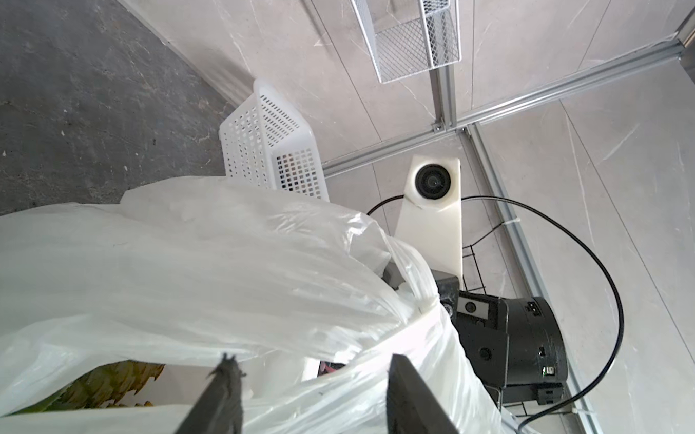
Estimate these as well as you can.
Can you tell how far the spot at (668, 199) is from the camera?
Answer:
approximately 83.1 cm
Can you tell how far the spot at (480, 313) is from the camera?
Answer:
approximately 22.3 cm
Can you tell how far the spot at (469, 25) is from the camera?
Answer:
approximately 65.5 cm
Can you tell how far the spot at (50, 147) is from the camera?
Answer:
approximately 29.2 cm
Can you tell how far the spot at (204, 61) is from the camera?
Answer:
approximately 57.8 cm
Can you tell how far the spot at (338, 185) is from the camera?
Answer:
approximately 105.9 cm
